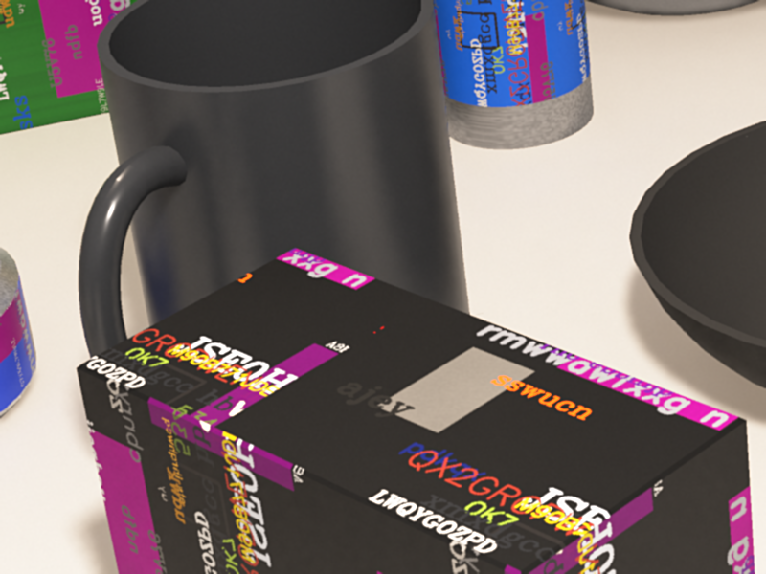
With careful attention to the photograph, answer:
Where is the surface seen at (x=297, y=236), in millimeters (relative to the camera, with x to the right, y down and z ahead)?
(-21, -12, 582)

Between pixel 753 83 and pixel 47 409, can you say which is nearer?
pixel 47 409

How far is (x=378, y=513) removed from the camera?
45.3 cm

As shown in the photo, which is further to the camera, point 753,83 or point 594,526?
point 753,83

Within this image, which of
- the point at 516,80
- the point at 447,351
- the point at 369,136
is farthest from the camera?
the point at 516,80

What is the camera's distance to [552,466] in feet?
1.500

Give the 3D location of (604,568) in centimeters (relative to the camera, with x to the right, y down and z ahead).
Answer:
(4.1, 5.2, 44.5)

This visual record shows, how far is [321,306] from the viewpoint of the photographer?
1.719 feet

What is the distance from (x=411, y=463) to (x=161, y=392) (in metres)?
0.063

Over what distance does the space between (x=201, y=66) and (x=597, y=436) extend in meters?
0.216

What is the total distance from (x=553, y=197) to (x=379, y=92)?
169mm

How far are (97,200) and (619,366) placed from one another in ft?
0.514

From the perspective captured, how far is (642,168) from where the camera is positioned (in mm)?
745

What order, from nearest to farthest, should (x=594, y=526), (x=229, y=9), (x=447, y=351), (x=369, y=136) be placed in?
(x=594, y=526)
(x=447, y=351)
(x=369, y=136)
(x=229, y=9)

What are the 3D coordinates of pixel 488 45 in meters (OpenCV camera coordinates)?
(0.033, -0.075, 0.752)

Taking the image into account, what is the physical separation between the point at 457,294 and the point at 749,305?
82 mm

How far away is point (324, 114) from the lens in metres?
0.569

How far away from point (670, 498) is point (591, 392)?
1.34 inches

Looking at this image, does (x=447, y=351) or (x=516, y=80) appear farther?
(x=516, y=80)

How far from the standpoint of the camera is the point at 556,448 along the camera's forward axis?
463 millimetres

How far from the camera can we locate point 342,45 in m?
0.642

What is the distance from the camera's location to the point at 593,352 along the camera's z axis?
65.0 cm

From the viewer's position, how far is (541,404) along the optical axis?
47.8 cm
